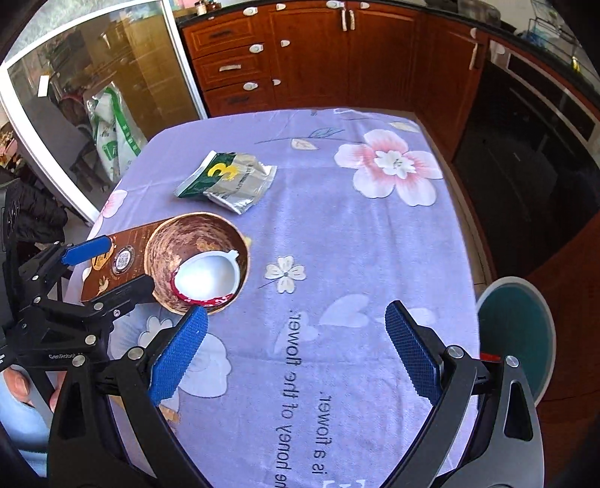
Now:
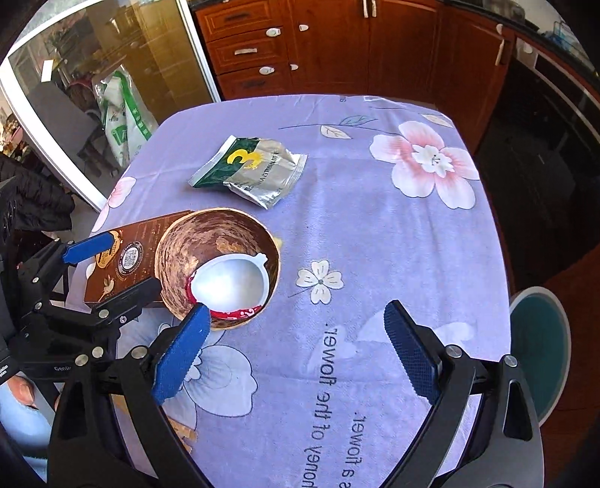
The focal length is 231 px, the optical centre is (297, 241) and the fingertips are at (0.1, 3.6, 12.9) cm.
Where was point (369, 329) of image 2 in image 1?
[329, 315]
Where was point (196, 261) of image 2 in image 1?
[180, 259]
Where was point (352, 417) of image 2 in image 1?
[318, 396]
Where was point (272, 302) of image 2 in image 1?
[243, 293]
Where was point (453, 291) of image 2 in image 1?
[412, 280]
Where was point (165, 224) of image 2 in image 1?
[153, 229]
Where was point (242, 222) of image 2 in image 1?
[217, 224]
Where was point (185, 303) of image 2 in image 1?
[170, 294]
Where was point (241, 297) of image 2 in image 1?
[216, 287]
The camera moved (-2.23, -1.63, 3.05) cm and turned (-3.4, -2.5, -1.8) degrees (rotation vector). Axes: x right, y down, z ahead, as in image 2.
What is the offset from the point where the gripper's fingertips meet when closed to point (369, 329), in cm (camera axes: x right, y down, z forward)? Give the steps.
In image 1: (329, 315)
Lens distortion: too large to triangulate
Depth by eye ≈ 17.3 cm
Right of the camera ≈ 5.9 cm
Down from the camera ≈ 7.2 cm
From the fingertips = (right, down, depth) - fingertips = (5.9, 7.2, 17.3) - (0.1, 3.6, 12.9) = (5.8, 3.6, 4.4) cm
Between the fingers? no
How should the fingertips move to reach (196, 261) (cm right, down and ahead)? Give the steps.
In image 1: (180, 259)
Lens distortion: small
With the camera's turn undone = (180, 259) rotated by (3.4, 2.5, 1.8) degrees = (192, 242)
Shift in y = 242 - 261 = -19 px
Pixels from centre = 242 - 241 = 1 px
Depth = (focal length × move down - pixels from centre × move ahead) / shift = (231 × (-1.63) - 1 × 3.05) / (-19) = (-376.53 - 3.05) / (-19) = -379.58 / (-19) = 20.0 cm
Right of the camera ≈ -9.4 cm
Down from the camera ≈ 1.8 cm
From the fingertips = (right, down, depth) - fingertips = (-9.4, 1.8, 20.0) - (0.1, 3.6, 12.9) = (-9.5, -1.8, 7.1) cm
Between the fingers? no
